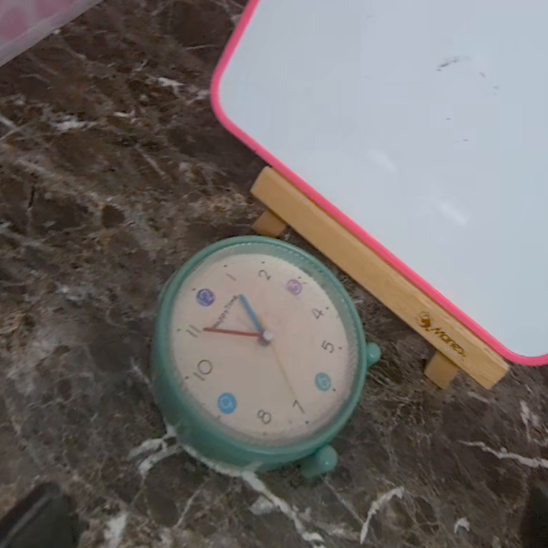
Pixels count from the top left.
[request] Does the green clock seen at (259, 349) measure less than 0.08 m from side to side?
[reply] No
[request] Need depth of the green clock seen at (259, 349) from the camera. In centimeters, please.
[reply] The green clock seen at (259, 349) sits about 27.2 cm away.
